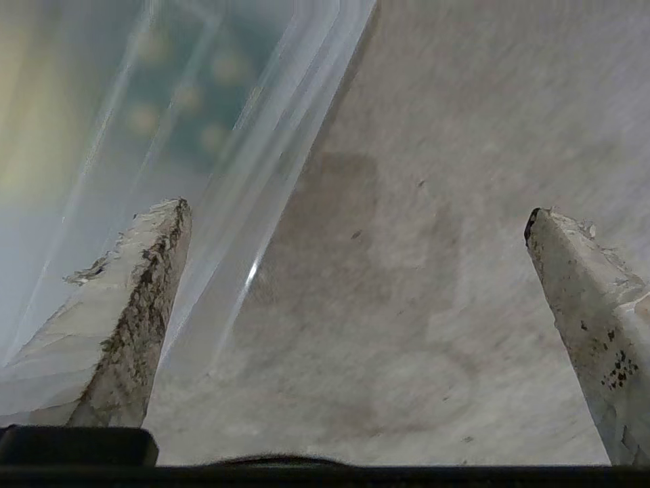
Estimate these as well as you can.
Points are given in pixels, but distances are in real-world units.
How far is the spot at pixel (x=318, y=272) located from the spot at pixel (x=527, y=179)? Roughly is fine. 0.11 m
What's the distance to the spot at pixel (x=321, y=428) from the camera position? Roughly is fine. 0.30 m
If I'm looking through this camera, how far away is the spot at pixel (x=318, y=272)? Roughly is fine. 0.23 m
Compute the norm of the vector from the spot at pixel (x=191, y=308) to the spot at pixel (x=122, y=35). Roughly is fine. 0.14 m
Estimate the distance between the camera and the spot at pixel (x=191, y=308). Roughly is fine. 0.24 m
